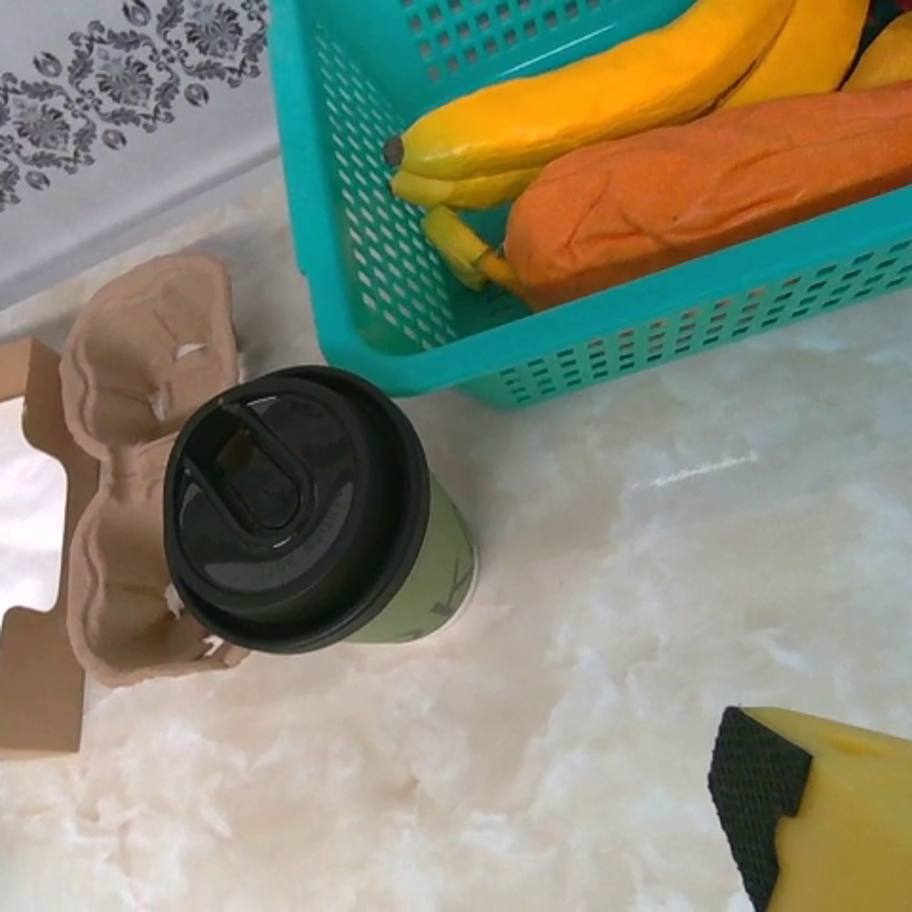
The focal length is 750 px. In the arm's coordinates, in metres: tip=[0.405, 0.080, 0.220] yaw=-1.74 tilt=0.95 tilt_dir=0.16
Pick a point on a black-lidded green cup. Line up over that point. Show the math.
Black-lidded green cup: pixel (314, 532)
Spot straight below the gripper: (590, 783)
Error right in the image ≈ -0.048 m
Error up in the image ≈ 0.062 m
Image right, in the arm's axes = (cos(yaw), sin(yaw)) = (cos(-1.74), sin(-1.74)) = (-0.168, -0.986)
Image up, in the arm's axes = (-sin(yaw), cos(yaw)) = (0.986, -0.168)
Move = error right × image right + error up × image up = -0.048 × (-0.168, -0.986) + 0.062 × (0.986, -0.168) = (0.069, 0.037) m
Goal = tip + move = (0.405, 0.080) + (0.069, 0.037) = (0.474, 0.117) m
Distance to move = √(0.069² + 0.037²) = 0.078 m
Lined up before the move (within 0.02 m)? 0.078 ≥ 0.02, so no
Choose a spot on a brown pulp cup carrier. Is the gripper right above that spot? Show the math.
Brown pulp cup carrier: pixel (149, 356)
Spot straight below the gripper: (590, 783)
Error right in the image ≈ -0.205 m
Error up in the image ≈ 0.222 m
Image right, in the arm's axes = (cos(yaw), sin(yaw)) = (cos(-1.74), sin(-1.74)) = (-0.168, -0.986)
Image up, in the arm's axes = (-sin(yaw), cos(yaw)) = (0.986, -0.168)
Move = error right × image right + error up × image up = -0.205 × (-0.168, -0.986) + 0.222 × (0.986, -0.168) = (0.253, 0.165) m
Goal = tip + move = (0.405, 0.080) + (0.253, 0.165) = (0.658, 0.245) m
Distance to move = √(0.253² + 0.165²) = 0.302 m
Lined up (within 0.02 m)? 0.302 ≥ 0.02, so no
